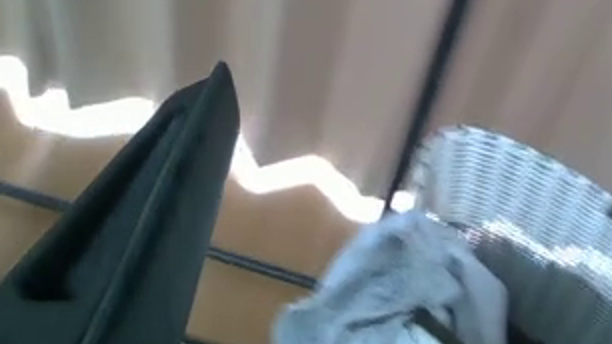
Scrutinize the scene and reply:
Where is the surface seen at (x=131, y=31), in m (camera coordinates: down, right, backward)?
(-0.229, -0.275, -1.094)

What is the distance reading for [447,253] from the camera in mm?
530

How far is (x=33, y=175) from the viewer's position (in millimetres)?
1071

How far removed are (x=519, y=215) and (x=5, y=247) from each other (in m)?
0.710

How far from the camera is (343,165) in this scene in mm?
1133

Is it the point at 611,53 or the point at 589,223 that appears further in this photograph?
the point at 611,53

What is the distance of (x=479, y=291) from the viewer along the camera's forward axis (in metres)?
0.523

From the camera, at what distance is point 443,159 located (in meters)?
0.773

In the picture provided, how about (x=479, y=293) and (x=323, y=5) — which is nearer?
(x=479, y=293)

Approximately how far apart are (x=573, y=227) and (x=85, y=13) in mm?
795

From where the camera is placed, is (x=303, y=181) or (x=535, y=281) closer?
(x=535, y=281)

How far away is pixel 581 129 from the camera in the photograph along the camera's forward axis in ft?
3.399

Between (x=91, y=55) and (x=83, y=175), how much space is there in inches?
7.93

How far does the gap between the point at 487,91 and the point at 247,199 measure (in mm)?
426

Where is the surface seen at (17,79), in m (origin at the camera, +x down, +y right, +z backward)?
(-0.158, -0.473, -1.174)

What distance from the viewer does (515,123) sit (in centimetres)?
106.1

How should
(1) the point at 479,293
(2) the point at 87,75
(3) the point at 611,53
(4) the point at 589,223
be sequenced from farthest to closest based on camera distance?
(2) the point at 87,75, (3) the point at 611,53, (4) the point at 589,223, (1) the point at 479,293

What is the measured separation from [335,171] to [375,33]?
0.859ft

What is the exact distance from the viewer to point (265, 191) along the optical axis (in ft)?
3.562

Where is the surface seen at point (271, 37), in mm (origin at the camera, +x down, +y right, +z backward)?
(-212, -51, -1031)

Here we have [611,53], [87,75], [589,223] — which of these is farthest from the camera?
[87,75]

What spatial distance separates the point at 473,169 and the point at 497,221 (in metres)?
0.078

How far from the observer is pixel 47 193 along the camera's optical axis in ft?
3.454
